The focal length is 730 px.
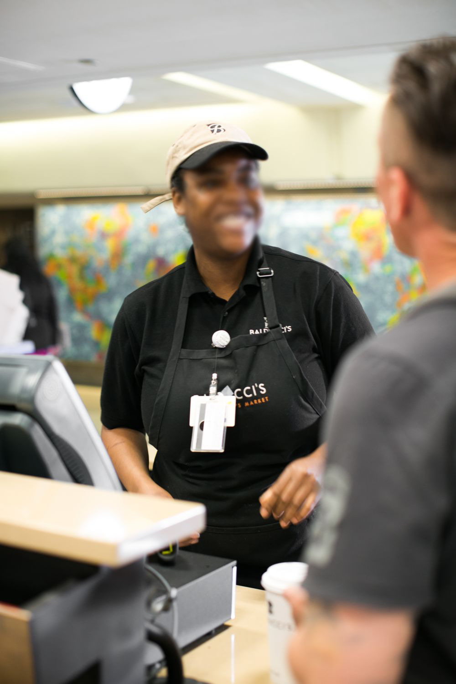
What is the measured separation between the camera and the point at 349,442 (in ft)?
2.23

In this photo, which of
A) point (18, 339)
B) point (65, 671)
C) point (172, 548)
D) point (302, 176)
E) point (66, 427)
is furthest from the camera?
point (302, 176)

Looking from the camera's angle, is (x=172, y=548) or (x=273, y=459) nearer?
(x=172, y=548)

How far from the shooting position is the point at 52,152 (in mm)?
8492

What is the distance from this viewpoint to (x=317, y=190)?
7.46 m

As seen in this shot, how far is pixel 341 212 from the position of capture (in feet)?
24.5

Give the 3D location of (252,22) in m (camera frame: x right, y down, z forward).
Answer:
(0.13, -1.65, 3.75)

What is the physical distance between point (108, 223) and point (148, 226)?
1.78 feet

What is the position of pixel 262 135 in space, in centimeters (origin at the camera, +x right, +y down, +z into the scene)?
(34, -205, 724)

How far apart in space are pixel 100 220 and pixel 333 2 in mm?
5708

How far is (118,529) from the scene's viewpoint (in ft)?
2.99

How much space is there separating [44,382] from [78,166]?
7679 mm

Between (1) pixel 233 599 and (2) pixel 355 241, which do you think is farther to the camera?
(2) pixel 355 241

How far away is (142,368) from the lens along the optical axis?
72.8 inches

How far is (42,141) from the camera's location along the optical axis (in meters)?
8.55

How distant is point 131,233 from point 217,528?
7201 mm

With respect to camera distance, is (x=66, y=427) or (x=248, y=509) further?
(x=248, y=509)

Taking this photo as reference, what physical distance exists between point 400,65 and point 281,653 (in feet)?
2.78

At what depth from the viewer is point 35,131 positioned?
856 cm

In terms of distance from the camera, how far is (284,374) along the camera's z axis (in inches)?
67.4

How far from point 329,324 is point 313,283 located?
0.11 metres

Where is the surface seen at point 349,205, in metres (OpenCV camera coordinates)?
(1.24, -1.39, 7.43)

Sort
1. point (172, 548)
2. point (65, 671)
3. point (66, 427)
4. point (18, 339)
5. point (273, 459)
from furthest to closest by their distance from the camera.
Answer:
point (18, 339), point (273, 459), point (172, 548), point (66, 427), point (65, 671)
